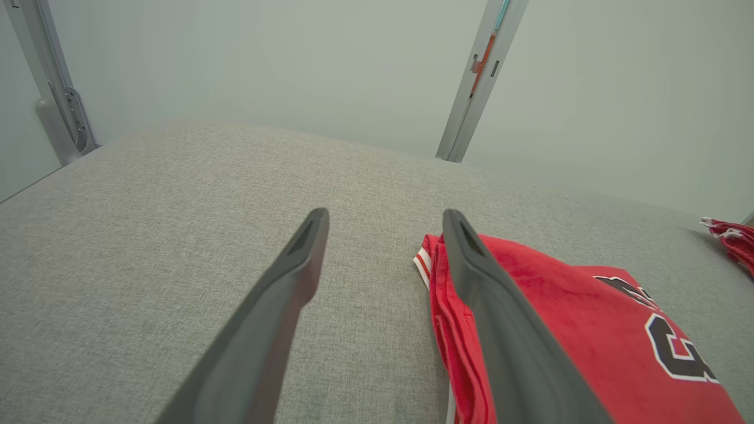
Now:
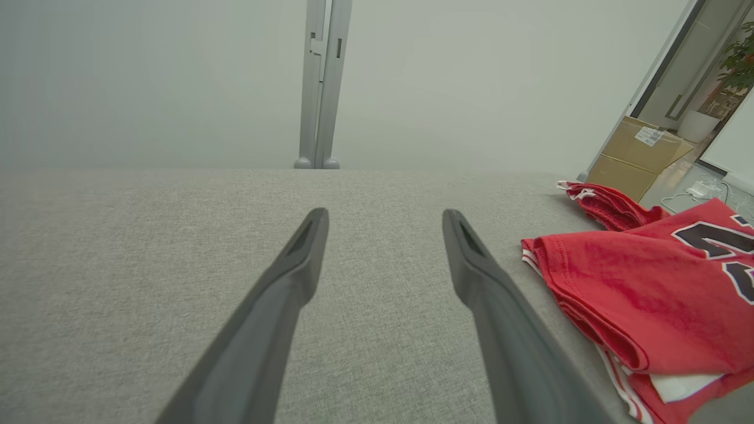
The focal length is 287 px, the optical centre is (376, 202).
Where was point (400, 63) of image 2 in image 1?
[547, 86]
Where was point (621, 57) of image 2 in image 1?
out of view
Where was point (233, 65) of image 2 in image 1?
[405, 76]
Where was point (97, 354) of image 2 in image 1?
[368, 235]
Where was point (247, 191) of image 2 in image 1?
[427, 169]
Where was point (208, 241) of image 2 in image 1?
[412, 193]
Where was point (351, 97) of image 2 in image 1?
[494, 112]
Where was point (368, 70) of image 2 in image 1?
[515, 90]
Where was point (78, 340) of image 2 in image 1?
[356, 225]
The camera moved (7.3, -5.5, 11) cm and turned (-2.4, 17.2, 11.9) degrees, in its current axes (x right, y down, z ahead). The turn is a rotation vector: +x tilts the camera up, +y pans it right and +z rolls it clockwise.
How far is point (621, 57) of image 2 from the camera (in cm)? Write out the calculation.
In image 1: out of view, so can't triangulate
Estimated depth ≈ 80.8 cm
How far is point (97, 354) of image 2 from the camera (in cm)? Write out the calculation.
In image 1: (368, 235)
Lens distortion: too large to triangulate
Estimated depth ≈ 14.9 cm
